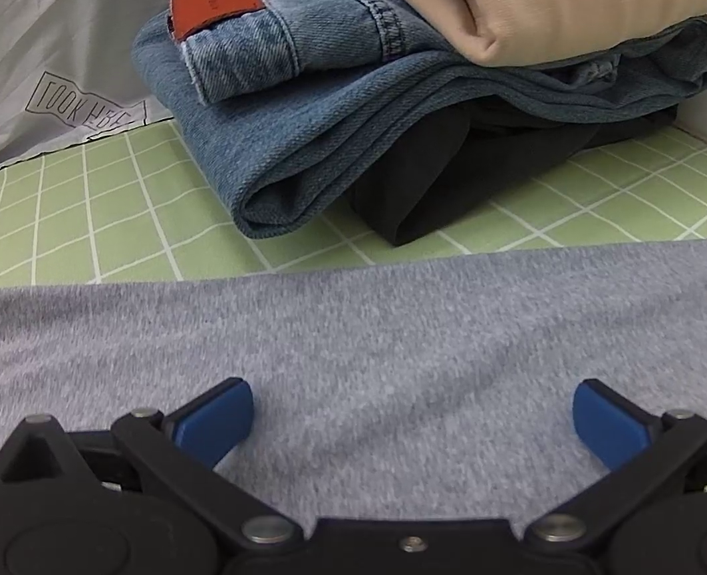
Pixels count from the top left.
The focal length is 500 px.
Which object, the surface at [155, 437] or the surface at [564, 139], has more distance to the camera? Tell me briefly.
Probably the surface at [564, 139].
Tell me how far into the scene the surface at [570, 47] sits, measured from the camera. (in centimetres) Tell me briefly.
About 17.7 cm from the camera.
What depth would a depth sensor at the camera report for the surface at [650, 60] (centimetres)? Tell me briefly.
Approximately 26.1 cm.
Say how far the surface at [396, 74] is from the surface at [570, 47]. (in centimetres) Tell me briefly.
approx 7.7 cm
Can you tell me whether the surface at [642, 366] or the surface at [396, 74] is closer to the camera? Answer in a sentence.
The closer one is the surface at [642, 366].
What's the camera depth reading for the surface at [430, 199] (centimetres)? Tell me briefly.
About 22.2 cm from the camera.
